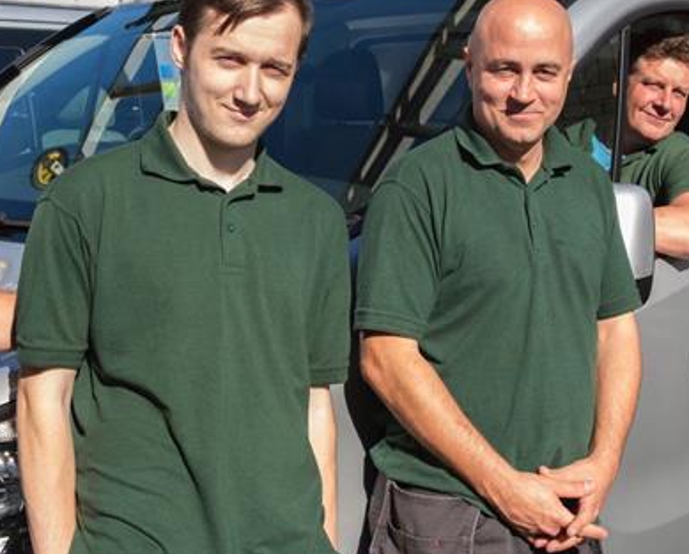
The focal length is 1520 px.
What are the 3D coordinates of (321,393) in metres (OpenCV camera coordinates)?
(-0.04, 0.19, 2.52)

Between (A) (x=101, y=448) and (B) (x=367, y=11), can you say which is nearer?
(A) (x=101, y=448)

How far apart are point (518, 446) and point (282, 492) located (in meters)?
0.63

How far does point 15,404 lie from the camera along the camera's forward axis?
2.62m

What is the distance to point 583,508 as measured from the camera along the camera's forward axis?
285 cm

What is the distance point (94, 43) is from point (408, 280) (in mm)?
1722

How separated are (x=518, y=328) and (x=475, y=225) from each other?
0.66ft

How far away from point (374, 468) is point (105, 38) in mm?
1694

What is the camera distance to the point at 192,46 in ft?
7.88

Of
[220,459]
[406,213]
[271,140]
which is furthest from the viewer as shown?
[271,140]

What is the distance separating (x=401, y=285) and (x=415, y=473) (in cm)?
36

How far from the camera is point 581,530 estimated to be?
2.85 meters

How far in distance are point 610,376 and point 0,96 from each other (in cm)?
195

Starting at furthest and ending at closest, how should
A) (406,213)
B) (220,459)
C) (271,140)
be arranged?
(271,140), (406,213), (220,459)

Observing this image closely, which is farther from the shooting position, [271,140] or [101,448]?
[271,140]

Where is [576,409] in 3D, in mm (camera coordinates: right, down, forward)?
(434, 249, 2871)

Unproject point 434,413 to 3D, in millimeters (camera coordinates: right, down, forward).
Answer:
(159, 241, 2698)

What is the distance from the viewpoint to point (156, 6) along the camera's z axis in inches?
163

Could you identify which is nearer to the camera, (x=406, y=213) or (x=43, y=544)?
(x=43, y=544)

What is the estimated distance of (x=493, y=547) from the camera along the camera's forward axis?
279 centimetres

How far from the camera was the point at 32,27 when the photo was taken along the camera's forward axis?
22.4ft

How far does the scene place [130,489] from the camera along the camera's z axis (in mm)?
2279

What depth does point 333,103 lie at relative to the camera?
3486mm
